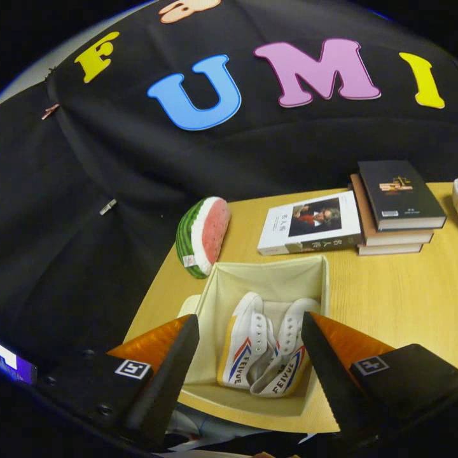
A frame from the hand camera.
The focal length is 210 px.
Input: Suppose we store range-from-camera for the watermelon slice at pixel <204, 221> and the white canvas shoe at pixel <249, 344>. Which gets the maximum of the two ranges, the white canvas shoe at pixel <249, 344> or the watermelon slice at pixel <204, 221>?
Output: the watermelon slice
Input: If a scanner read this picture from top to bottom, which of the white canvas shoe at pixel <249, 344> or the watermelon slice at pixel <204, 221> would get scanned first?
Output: the watermelon slice
